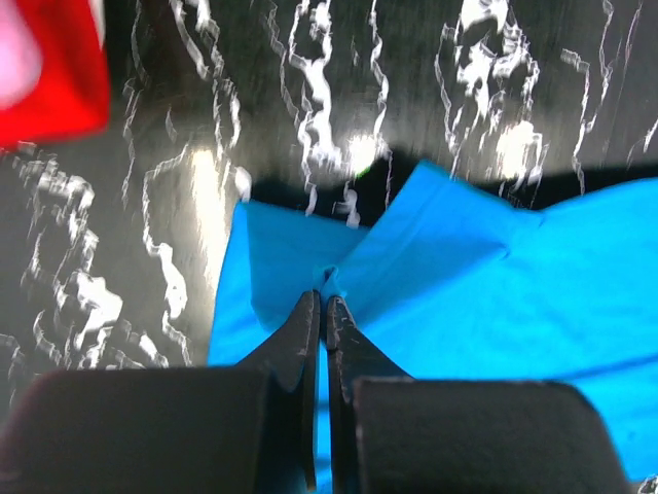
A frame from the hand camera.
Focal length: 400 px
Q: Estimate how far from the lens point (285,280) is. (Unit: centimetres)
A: About 26.3 cm.
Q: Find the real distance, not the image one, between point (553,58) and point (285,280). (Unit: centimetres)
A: approx 21.6 cm
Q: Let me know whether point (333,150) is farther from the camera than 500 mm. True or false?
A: False.
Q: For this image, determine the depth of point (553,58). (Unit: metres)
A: The depth is 0.242 m.
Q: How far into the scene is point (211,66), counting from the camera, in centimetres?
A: 22.7 cm.
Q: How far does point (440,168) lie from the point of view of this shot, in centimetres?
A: It's about 26.0 cm away.
